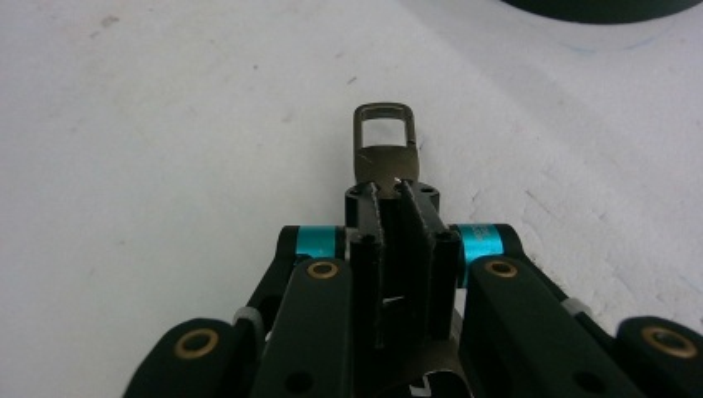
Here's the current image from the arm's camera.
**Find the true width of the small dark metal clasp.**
1.8 centimetres

